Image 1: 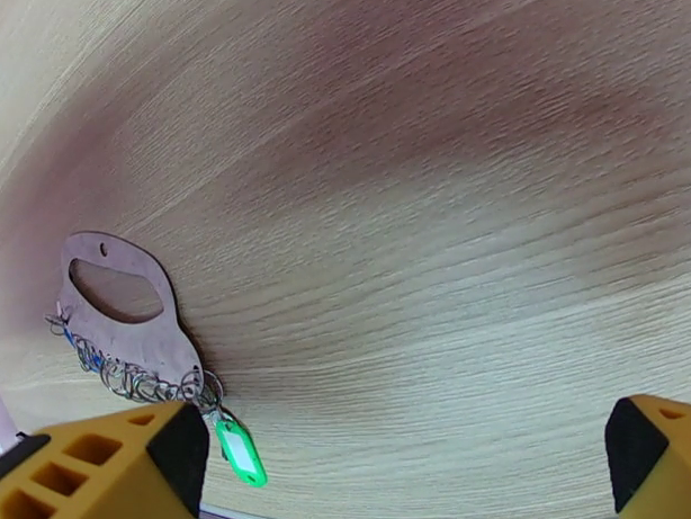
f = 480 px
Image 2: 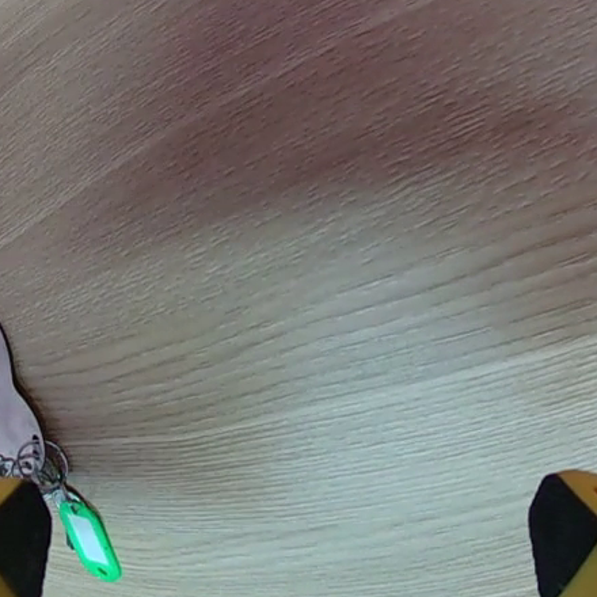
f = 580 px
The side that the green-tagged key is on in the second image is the left.
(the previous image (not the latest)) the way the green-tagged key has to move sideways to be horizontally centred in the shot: right.
